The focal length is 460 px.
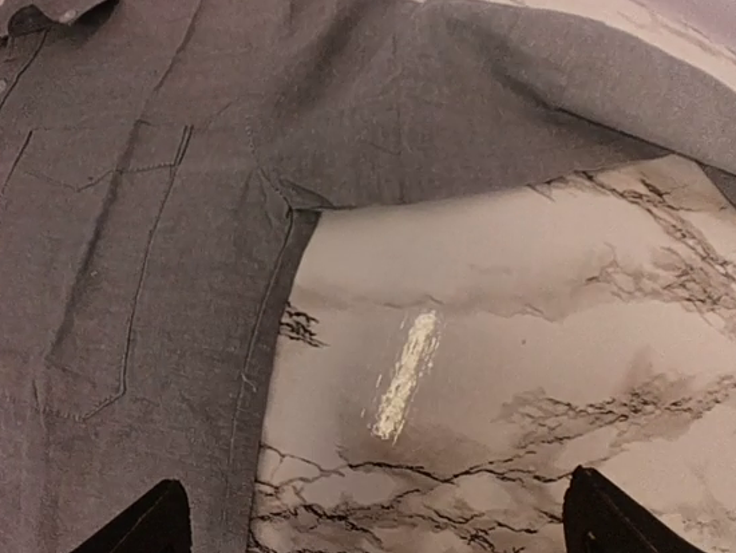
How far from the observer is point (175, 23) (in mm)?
238

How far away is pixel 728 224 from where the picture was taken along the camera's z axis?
19.4cm

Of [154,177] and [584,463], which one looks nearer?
[584,463]

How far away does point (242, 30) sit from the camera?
0.761 ft

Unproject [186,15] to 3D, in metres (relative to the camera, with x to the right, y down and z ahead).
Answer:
(-0.113, -0.162, 0.241)

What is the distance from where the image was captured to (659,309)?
0.576 feet

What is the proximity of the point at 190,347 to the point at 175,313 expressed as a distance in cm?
1.5

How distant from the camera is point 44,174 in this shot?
0.199 meters

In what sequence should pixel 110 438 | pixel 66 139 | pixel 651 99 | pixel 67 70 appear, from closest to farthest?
1. pixel 110 438
2. pixel 651 99
3. pixel 66 139
4. pixel 67 70

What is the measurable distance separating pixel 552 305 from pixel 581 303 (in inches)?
0.54

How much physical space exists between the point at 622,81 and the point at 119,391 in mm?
257

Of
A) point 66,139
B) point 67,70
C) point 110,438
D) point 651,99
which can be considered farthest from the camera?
point 67,70

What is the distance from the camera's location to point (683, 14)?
269 mm

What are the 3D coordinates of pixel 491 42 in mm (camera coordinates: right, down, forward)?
(58, -109, 191)

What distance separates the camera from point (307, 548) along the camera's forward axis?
0.459 feet

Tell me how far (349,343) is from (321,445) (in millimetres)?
39

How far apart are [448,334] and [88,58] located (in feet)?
0.883

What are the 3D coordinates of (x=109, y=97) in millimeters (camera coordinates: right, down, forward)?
(-145, -100, 218)

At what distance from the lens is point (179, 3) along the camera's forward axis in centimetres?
24.7

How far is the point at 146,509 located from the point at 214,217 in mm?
133

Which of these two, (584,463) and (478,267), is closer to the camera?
(584,463)

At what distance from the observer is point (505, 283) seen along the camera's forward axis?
7.08 inches

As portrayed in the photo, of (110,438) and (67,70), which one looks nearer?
(110,438)
